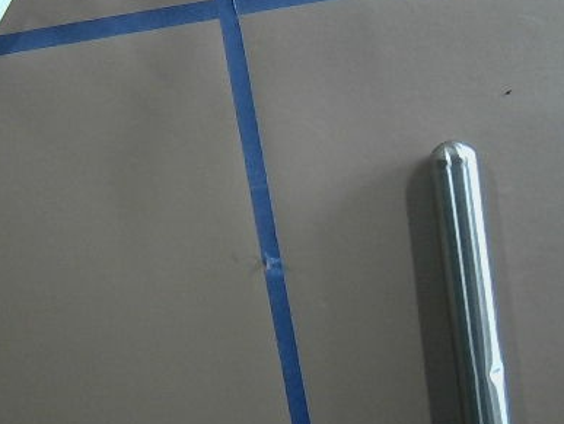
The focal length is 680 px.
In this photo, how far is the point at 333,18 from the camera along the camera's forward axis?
0.341 metres

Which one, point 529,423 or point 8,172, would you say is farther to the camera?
point 529,423

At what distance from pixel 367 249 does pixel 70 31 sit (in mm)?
187

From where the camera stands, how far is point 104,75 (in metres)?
0.340

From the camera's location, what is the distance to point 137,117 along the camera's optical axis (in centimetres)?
34.3

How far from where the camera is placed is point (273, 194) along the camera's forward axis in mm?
349

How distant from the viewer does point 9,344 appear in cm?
35.2

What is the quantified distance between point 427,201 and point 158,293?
148 millimetres

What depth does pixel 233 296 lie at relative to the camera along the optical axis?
35.4 cm

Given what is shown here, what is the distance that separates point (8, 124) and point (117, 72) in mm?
61

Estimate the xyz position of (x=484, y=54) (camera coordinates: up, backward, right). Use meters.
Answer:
(0.081, -0.345, 0.104)

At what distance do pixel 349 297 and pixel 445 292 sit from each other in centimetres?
5.0

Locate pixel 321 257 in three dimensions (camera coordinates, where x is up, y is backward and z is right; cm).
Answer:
(-2.3, -35.3, 2.1)

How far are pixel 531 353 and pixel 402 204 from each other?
10.6 centimetres

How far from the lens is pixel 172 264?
0.351m

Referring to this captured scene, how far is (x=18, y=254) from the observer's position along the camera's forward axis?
0.348 m

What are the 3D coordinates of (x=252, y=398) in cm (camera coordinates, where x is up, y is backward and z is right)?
(-9.8, -36.0, -1.5)

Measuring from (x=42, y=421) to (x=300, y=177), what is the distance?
185mm

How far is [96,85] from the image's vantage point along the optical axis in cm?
34.1

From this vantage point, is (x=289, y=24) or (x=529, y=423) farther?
(x=529, y=423)

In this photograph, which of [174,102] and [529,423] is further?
[529,423]
